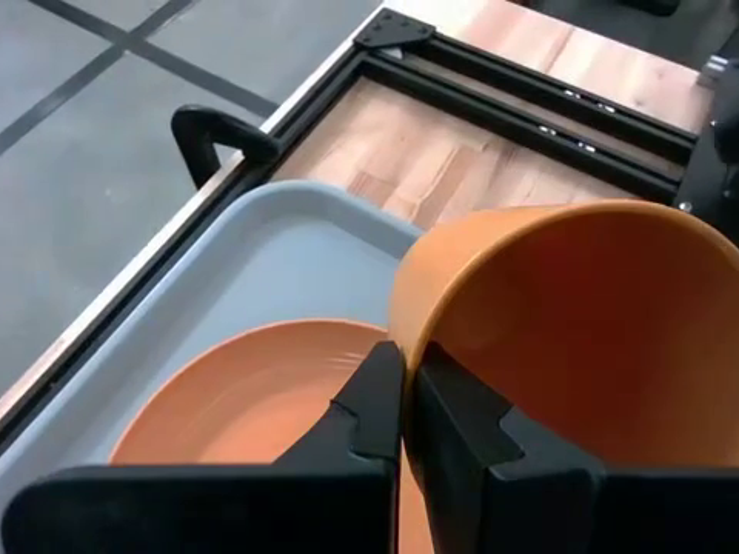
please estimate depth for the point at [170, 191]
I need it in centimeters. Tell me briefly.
Somewhere near 134.5 centimetres.
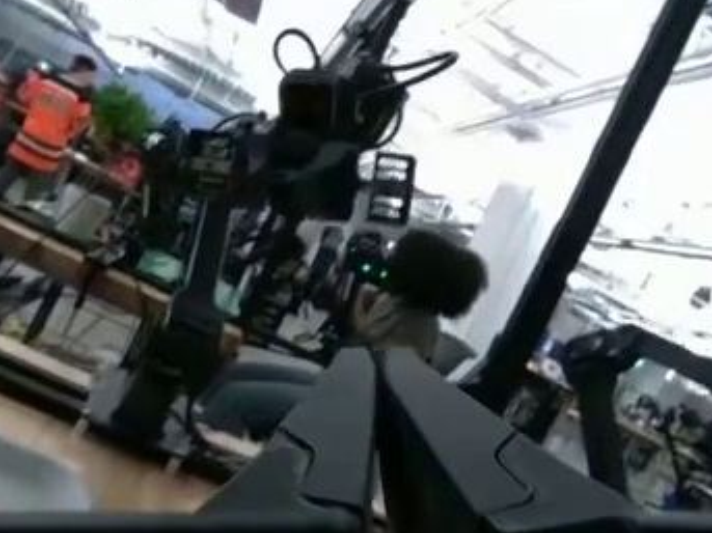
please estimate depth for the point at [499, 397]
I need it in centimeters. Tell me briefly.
Somewhere near 82.3 centimetres.
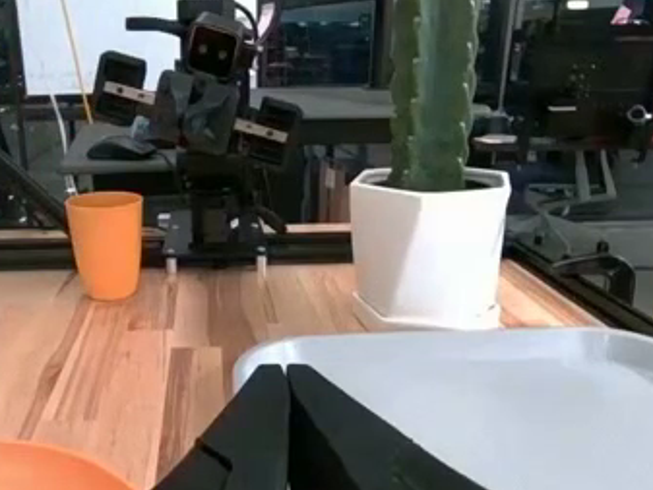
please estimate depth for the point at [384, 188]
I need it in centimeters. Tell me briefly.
Somewhere near 53.7 centimetres.
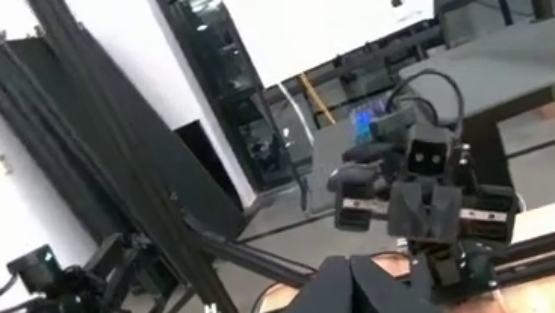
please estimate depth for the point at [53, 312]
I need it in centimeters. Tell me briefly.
Somewhere near 78.6 centimetres.
